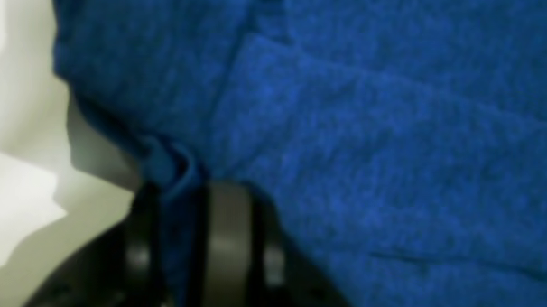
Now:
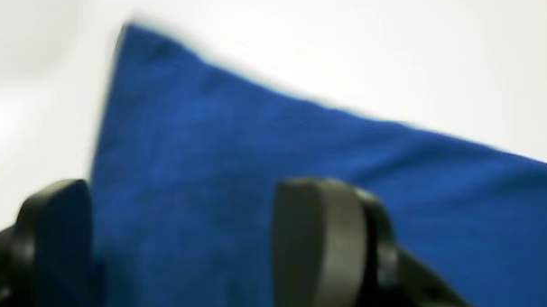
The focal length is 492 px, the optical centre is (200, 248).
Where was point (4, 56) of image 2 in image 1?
out of view
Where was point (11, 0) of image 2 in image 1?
out of view
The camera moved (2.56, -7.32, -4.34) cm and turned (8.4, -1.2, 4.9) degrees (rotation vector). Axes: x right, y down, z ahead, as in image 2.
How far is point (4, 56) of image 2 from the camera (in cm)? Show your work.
Same point in image 1: out of view, so can't triangulate
Estimated depth ≈ 17.4 cm
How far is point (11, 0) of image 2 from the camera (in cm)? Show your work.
Same point in image 1: out of view, so can't triangulate
Estimated depth ≈ 17.9 cm
